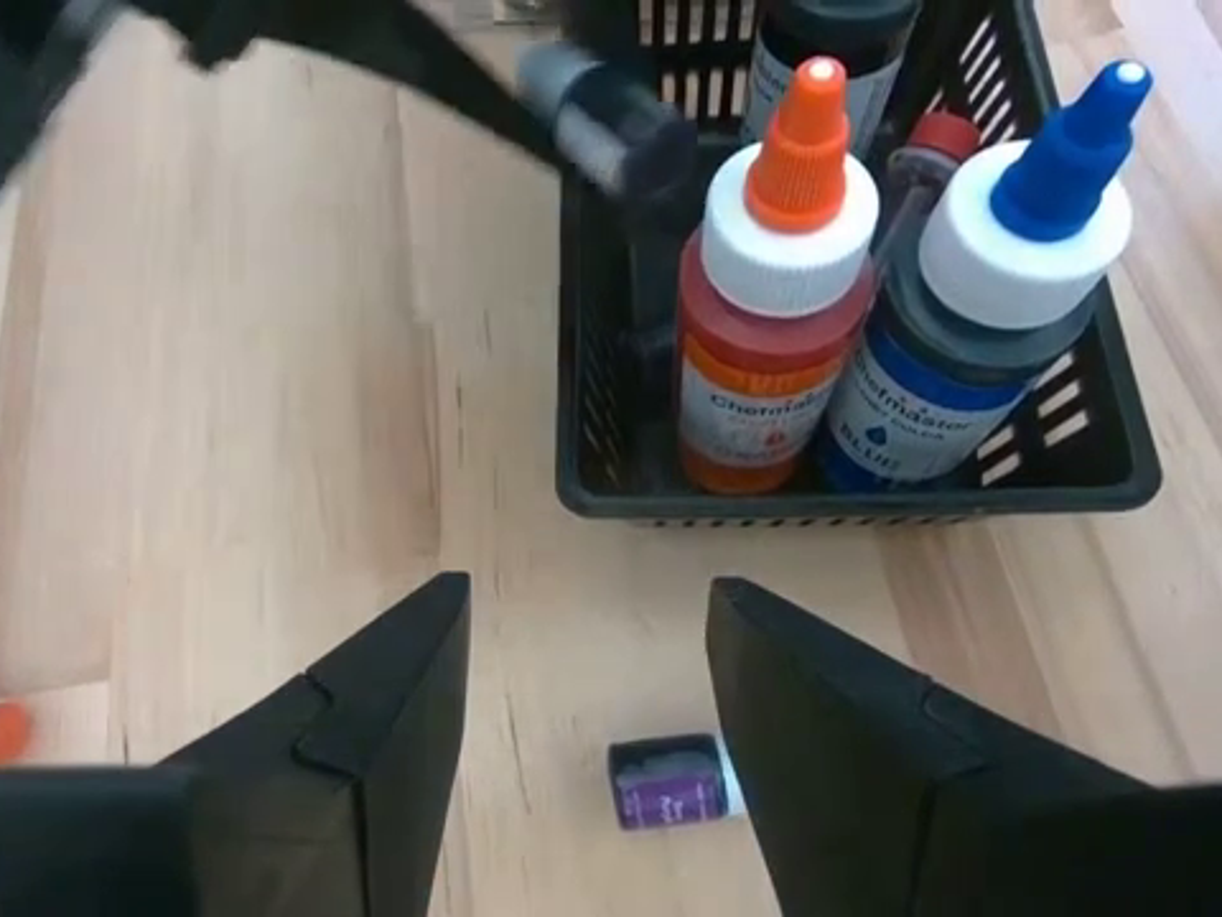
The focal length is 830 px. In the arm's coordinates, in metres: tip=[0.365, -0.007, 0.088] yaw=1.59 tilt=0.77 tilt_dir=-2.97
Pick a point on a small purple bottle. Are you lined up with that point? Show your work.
Small purple bottle: pixel (668, 780)
Going straight down, the gripper lands at: (630, 701)
Offset right in the image ~ 0.008 m
Offset up in the image ~ -0.019 m
Image right, in the arm's axes = (cos(yaw), sin(yaw)) = (cos(1.59), sin(1.59)) = (-0.019, 1.000)
Image up, in the arm's axes = (-sin(yaw), cos(yaw)) = (-1.000, -0.019)
Move = offset right * image right + offset up * image up = 0.008 * (-0.019, 1.000) + (-0.019) * (-1.000, -0.019) = (0.019, 0.008) m
Target = tip + move = (0.365, -0.007) + (0.019, 0.008) = (0.384, 0.001) m
Length of the move = sqrt(0.019**2 + 0.008**2) = 0.021 m
Lined up (within 0.02 m)? 0.021 >= 0.02, so no
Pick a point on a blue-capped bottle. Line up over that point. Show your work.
Blue-capped bottle: pixel (1006, 281)
Going straight down, the gripper lands at: (630, 701)
Offset right in the image ~ 0.063 m
Offset up in the image ~ 0.050 m
Image right, in the arm's axes = (cos(yaw), sin(yaw)) = (cos(1.59), sin(1.59)) = (-0.019, 1.000)
Image up, in the arm's axes = (-sin(yaw), cos(yaw)) = (-1.000, -0.019)
Move = offset right * image right + offset up * image up = 0.063 * (-0.019, 1.000) + 0.050 * (-1.000, -0.019) = (-0.051, 0.062) m
Target = tip + move = (0.365, -0.007) + (-0.051, 0.062) = (0.314, 0.055) m
Length of the move = sqrt((-0.051)**2 + 0.062**2) = 0.080 m
Lined up before the move (within 0.02 m)? 0.080 >= 0.02, so no
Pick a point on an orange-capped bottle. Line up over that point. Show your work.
Orange-capped bottle: pixel (770, 281)
Going straight down, the gripper lands at: (630, 701)
Offset right in the image ~ 0.027 m
Offset up in the image ~ 0.053 m
Image right, in the arm's axes = (cos(yaw), sin(yaw)) = (cos(1.59), sin(1.59)) = (-0.019, 1.000)
Image up, in the arm's axes = (-sin(yaw), cos(yaw)) = (-1.000, -0.019)
Move = offset right * image right + offset up * image up = 0.027 * (-0.019, 1.000) + 0.053 * (-1.000, -0.019) = (-0.054, 0.026) m
Target = tip + move = (0.365, -0.007) + (-0.054, 0.026) = (0.311, 0.019) m
Length of the move = sqrt((-0.054)**2 + 0.026**2) = 0.060 m
Lined up before the move (within 0.02 m)? 0.060 >= 0.02, so no
